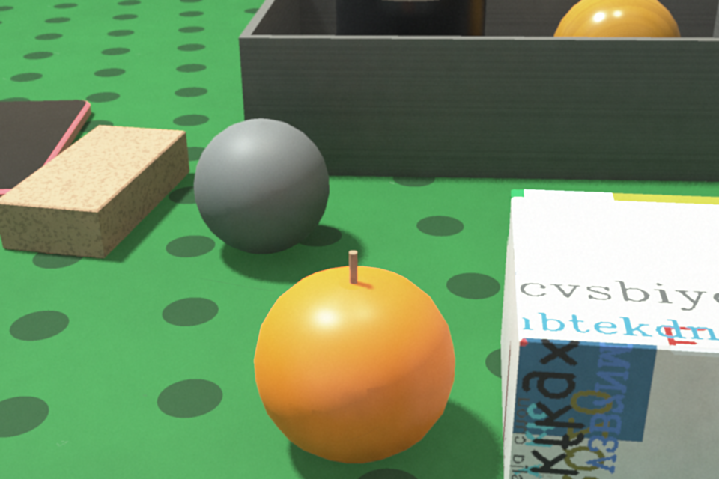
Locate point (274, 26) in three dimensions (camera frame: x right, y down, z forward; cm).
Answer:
(-5.0, -12.6, 54.9)

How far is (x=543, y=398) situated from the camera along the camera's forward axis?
0.803 ft

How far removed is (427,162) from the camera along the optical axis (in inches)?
19.42

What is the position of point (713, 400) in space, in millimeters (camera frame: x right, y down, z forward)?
(91, 41, 238)

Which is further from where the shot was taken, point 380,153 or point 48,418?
point 380,153

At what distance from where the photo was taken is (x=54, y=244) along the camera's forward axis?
0.418m

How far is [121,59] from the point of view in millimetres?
711

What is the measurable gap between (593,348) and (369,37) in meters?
0.270

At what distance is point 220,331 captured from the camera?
1.186 ft

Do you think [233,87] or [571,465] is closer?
[571,465]

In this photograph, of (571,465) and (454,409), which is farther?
(454,409)

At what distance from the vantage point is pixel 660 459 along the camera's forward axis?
249 mm

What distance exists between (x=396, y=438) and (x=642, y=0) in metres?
0.361

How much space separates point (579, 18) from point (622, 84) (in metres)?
0.087

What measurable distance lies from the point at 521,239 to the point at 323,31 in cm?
41.0

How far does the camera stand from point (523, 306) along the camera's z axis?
0.252 metres

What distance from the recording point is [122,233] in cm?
43.1
